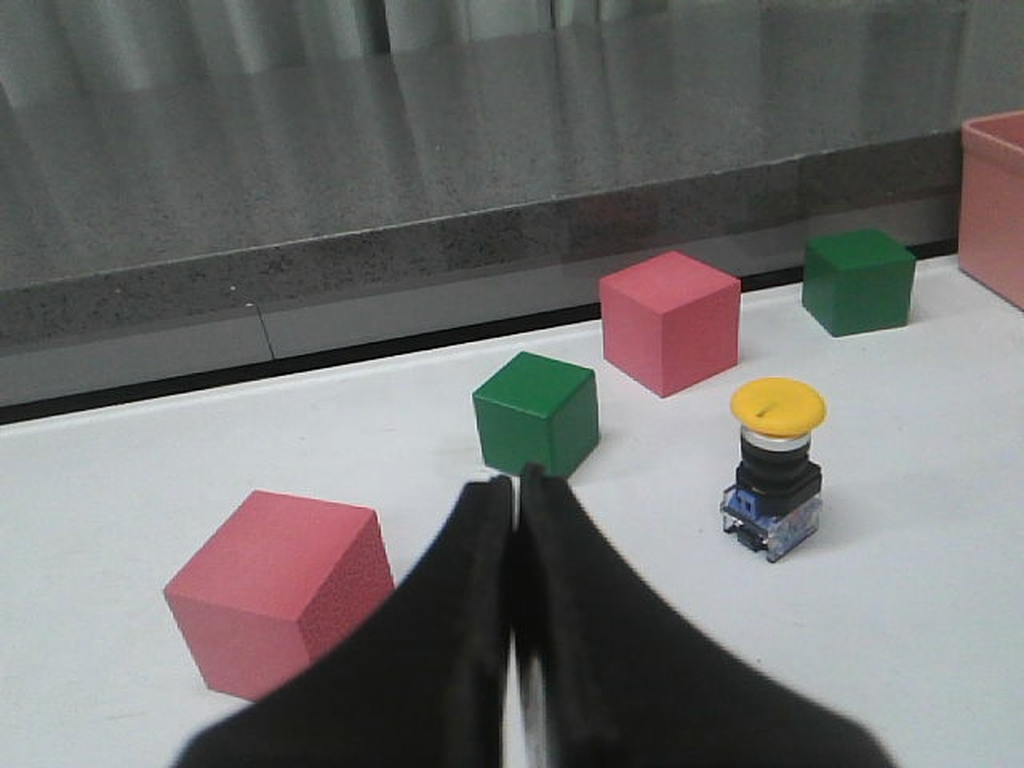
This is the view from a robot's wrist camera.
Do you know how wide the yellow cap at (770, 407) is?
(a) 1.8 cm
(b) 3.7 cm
b
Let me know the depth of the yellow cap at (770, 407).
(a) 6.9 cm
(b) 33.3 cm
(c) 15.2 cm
b
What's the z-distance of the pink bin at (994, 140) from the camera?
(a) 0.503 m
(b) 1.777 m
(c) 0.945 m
a
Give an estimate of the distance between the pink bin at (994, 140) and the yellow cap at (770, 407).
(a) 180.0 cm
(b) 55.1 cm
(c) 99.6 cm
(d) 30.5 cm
d
